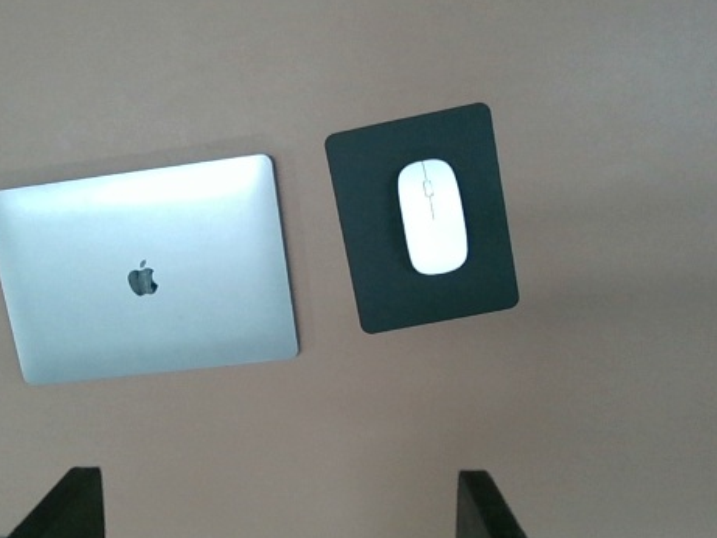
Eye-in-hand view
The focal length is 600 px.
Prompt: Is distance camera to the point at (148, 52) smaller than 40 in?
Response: yes

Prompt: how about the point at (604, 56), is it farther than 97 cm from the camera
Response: no

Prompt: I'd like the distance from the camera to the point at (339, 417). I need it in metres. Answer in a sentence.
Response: The camera is separated from the point at (339, 417) by 0.653 m.

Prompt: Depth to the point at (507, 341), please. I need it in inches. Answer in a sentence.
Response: The distance between the lens and the point at (507, 341) is 25.2 in.

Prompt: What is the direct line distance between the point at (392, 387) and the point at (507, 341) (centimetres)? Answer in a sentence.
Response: The Euclidean distance from the point at (392, 387) to the point at (507, 341) measures 13.0 cm.

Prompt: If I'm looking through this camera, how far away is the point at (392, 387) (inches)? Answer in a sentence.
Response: Looking through the camera, the point at (392, 387) is about 25.5 in away.

